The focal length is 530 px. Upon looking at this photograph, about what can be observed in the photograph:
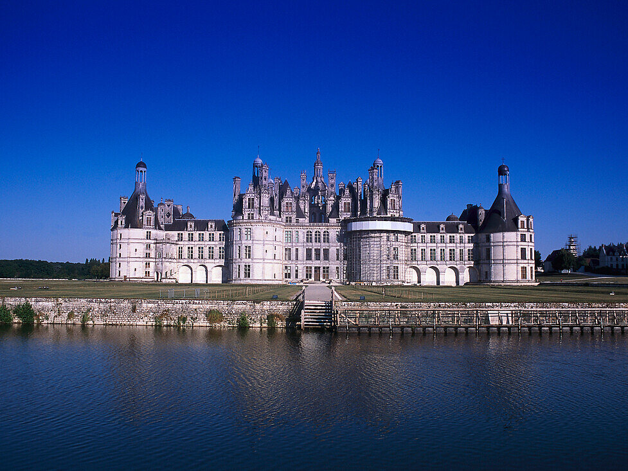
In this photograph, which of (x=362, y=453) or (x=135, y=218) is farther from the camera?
(x=135, y=218)

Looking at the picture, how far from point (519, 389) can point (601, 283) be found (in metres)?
60.1

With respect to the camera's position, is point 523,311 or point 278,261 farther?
point 278,261

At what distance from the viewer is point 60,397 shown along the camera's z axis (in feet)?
64.3

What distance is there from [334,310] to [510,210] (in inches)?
1993

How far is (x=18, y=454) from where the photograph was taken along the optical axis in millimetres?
14547

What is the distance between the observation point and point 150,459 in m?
14.3

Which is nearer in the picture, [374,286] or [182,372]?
[182,372]

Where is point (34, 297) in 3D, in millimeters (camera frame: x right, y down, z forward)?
(-20670, 4569, 39658)

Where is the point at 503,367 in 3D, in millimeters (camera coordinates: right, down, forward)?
(8792, 6141, 24498)

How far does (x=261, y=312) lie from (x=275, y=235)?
40442 mm

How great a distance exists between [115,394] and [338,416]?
8.64 metres

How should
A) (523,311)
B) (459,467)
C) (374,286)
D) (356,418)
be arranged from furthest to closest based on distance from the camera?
(374,286)
(523,311)
(356,418)
(459,467)

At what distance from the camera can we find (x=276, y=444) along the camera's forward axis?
50.2ft

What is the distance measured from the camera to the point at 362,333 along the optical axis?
3430 cm

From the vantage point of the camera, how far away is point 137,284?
65.4m

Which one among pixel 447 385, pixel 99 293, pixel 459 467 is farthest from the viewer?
pixel 99 293

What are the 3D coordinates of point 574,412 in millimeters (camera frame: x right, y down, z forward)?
(8977, 6120, 18182)

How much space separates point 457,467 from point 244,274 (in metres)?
63.0

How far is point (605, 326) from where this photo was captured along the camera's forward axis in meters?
36.5

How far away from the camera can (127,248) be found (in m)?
77.0

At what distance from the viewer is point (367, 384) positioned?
2140 cm

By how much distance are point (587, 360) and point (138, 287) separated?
45.8 meters
